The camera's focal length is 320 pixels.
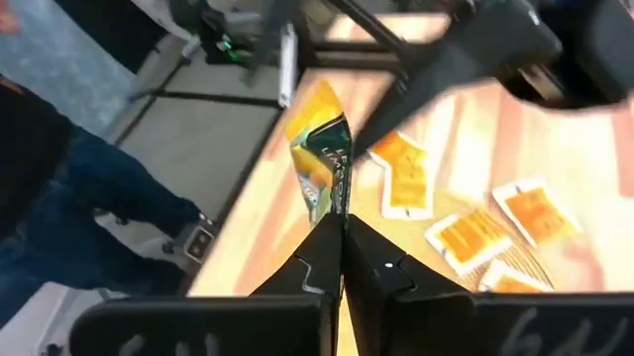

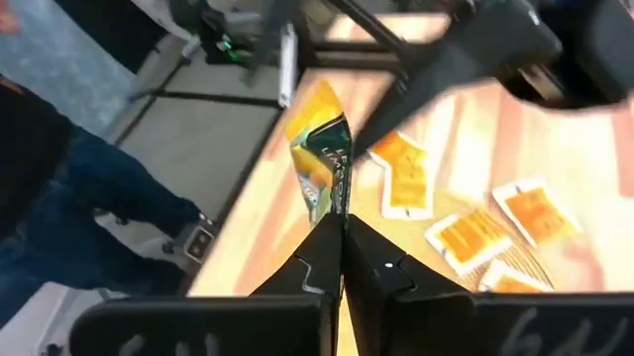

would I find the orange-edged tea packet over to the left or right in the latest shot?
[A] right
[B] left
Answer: A
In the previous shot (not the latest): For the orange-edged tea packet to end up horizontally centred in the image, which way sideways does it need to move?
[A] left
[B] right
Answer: A
